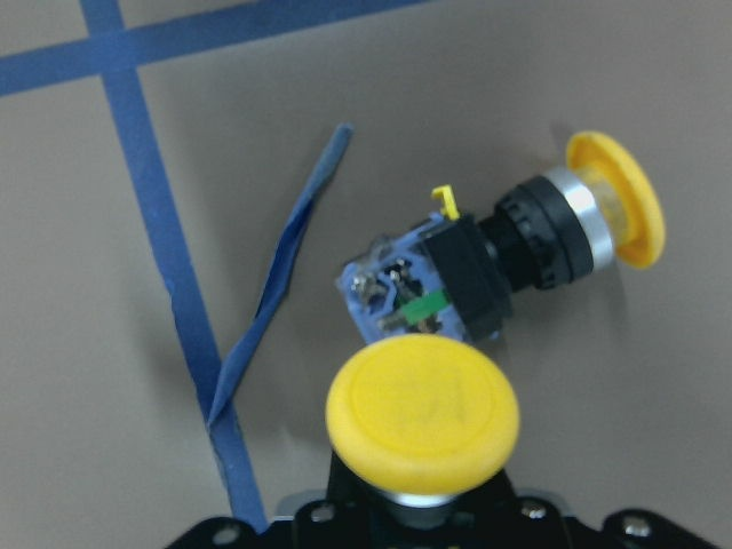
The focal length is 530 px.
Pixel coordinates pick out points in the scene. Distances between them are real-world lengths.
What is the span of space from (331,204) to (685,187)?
0.107m

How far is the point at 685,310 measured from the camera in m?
0.165

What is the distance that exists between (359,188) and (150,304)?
70 mm

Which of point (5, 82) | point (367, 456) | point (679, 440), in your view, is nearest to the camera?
point (367, 456)

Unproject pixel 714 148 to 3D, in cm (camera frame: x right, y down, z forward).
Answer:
(10.3, -3.8, 15.9)

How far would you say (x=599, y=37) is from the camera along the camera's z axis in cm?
15.3

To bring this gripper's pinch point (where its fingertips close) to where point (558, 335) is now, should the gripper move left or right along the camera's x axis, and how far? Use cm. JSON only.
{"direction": "right", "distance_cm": 4.6}

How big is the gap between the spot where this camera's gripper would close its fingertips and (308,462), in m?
0.032

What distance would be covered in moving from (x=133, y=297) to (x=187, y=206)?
0.031m

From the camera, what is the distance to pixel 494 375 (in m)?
0.126

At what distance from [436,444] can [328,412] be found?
27 mm

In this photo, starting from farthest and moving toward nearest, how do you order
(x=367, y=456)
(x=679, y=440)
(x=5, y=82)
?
(x=679, y=440) → (x=5, y=82) → (x=367, y=456)

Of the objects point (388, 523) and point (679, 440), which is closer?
point (388, 523)

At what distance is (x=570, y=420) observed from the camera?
0.168m

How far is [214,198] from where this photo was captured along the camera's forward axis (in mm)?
153

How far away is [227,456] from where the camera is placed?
0.163 metres

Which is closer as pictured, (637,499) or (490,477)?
(490,477)

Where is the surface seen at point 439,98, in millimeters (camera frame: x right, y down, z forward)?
(20, -50, 153)

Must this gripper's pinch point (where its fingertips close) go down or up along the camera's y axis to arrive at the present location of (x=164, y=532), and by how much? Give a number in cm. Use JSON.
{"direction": "down", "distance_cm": 2.3}

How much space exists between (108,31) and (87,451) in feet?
0.402

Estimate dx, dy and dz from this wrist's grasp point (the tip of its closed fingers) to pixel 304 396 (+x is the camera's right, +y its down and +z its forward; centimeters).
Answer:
(-3.2, -2.1, 0.2)

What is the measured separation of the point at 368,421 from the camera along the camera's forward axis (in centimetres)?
11.9

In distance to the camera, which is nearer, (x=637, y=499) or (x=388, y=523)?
(x=388, y=523)

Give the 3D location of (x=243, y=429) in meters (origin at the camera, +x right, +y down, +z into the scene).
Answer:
(-0.039, 0.048, 0.162)

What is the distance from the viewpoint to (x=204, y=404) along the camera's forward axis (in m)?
0.160

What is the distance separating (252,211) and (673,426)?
5.86 inches

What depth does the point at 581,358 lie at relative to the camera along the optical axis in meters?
0.165
